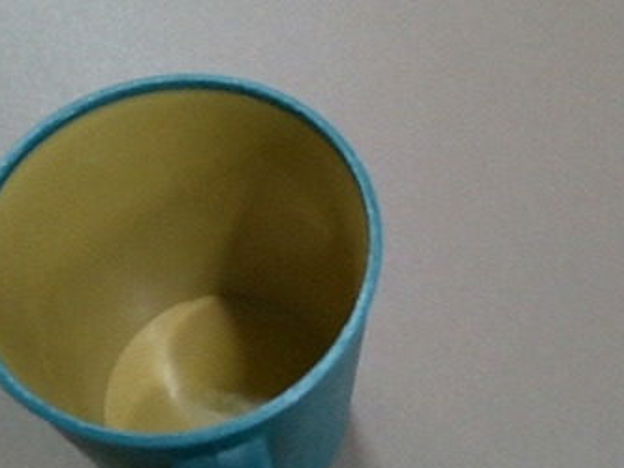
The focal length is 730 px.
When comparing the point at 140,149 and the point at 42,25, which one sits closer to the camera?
the point at 140,149

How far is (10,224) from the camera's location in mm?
153

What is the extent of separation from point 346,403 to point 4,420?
4.28 inches

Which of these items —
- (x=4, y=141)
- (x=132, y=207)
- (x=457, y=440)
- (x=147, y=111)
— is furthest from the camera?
(x=4, y=141)

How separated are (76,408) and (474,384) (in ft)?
0.40

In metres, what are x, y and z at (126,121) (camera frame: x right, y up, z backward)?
(-0.042, 0.025, -0.166)

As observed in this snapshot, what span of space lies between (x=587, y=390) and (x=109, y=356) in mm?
150

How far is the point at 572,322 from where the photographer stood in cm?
24.1

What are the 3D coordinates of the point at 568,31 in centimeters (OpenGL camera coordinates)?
(10.7, 8.4, -31.1)

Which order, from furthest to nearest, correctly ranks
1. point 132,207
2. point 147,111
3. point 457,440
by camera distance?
point 457,440 > point 132,207 > point 147,111

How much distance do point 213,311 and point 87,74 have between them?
11.8 centimetres

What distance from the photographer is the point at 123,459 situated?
133mm

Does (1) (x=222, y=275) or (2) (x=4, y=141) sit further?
(2) (x=4, y=141)

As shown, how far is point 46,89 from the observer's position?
0.29m

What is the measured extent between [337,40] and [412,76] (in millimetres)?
35

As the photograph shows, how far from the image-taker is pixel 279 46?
0.993ft

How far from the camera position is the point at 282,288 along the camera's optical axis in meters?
0.23

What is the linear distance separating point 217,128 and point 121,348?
0.09 meters

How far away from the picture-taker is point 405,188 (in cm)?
26.7

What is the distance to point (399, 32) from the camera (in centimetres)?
30.8

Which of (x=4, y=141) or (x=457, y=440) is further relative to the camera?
(x=4, y=141)

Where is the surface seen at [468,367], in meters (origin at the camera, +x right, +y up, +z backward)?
(0.050, -0.043, -0.232)

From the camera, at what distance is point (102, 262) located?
19.5cm
